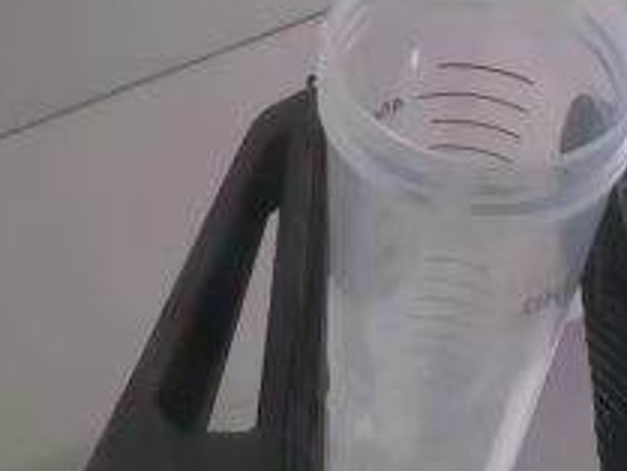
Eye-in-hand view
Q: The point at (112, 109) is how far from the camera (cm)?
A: 103.5
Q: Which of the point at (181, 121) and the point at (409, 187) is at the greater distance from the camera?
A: point at (181, 121)
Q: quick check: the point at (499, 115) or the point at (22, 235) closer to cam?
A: point at (499, 115)
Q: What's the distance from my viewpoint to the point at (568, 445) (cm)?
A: 94.8
